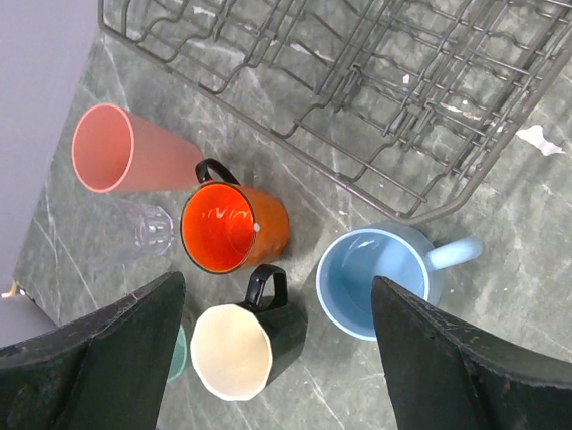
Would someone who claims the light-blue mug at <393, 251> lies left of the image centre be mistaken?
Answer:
yes
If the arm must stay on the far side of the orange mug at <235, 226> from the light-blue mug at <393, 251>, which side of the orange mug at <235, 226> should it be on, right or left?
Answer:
left
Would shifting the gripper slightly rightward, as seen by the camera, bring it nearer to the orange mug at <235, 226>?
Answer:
no
